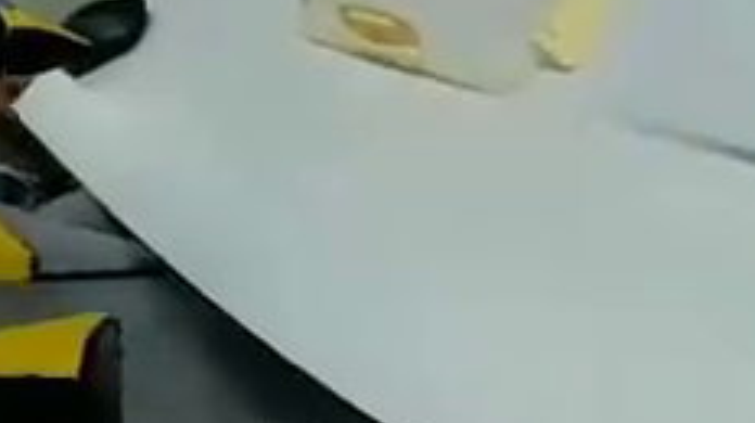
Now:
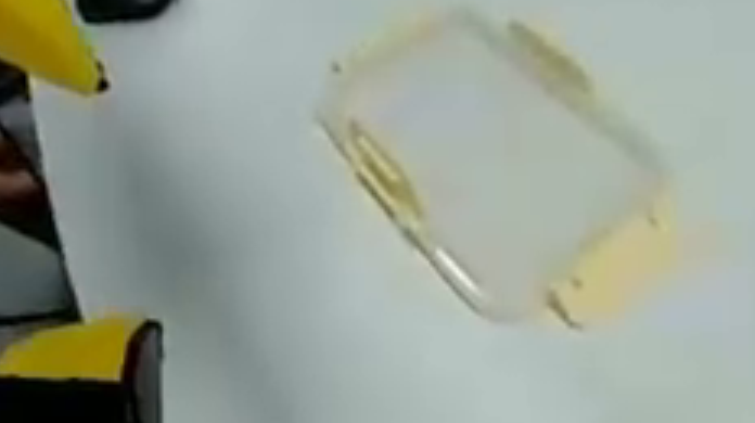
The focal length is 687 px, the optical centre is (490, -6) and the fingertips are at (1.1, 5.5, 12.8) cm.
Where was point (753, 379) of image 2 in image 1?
[713, 48]
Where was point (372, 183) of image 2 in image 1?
[367, 48]
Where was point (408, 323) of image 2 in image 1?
[433, 124]
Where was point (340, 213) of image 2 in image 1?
[349, 81]
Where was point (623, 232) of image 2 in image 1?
out of view
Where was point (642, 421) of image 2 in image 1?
[642, 107]
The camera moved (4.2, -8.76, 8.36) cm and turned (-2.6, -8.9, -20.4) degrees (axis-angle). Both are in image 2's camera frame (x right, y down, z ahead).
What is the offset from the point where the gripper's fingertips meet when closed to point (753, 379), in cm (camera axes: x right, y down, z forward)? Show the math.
Match in image 1: (713, 48)
Lens distortion: too large to triangulate
Depth by eye ≈ 21.0 cm
Right of the camera ≈ 9.6 cm
Down from the camera ≈ 14.1 cm
Offset = (right, down, depth) - fingertips = (9.6, 14.1, 21.0) - (1.1, 5.5, 12.8) = (8.5, 8.6, 8.2) cm
Between the fingers? no
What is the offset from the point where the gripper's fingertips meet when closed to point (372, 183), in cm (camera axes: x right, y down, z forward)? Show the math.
Match in image 1: (367, 48)
Lens distortion: small
Corrected for the turn = (367, 48) rotated by (2.6, 8.9, 20.4) degrees = (468, -10)
Disparity in y = -10 - 183 = -193 px
Pixels from centre = -10 - (-6) = -4 px
Depth = (focal length × move down - pixels from centre × move ahead) / disparity = (687 × (-8.76) - (-4) × 8.36) / (-193) = (-6018.12 - (-33.44)) / (-193) = -5984.68 / (-193) = 31.0 cm
Right of the camera ≈ -5.5 cm
Down from the camera ≈ 8.9 cm
Offset = (right, down, depth) - fingertips = (-5.5, 8.9, 31.0) - (1.1, 5.5, 12.8) = (-6.6, 3.4, 18.2) cm
Between the fingers? no
